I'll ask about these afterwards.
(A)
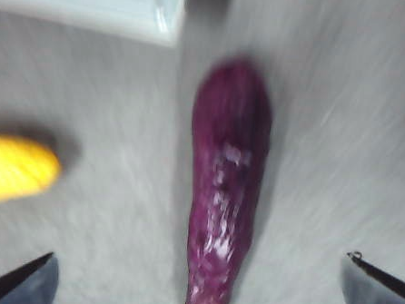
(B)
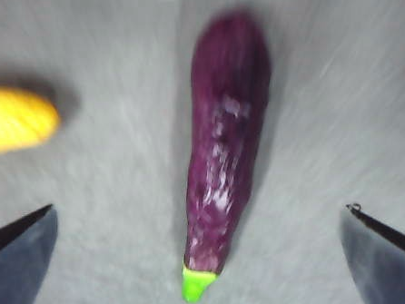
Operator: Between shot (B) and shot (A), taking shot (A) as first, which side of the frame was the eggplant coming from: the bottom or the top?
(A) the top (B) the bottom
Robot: B
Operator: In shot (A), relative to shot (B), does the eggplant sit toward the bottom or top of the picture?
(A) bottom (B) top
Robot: A
